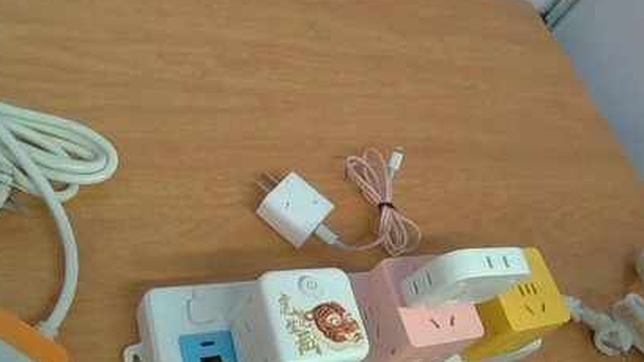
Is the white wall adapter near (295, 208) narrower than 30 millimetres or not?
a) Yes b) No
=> b) No
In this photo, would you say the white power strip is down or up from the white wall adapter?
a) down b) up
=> a) down
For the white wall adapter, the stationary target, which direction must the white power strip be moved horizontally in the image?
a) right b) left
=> a) right
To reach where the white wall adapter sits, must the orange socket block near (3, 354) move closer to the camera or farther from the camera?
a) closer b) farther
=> b) farther
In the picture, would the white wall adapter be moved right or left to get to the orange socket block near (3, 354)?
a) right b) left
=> b) left
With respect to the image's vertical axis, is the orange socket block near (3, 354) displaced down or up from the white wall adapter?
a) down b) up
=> a) down
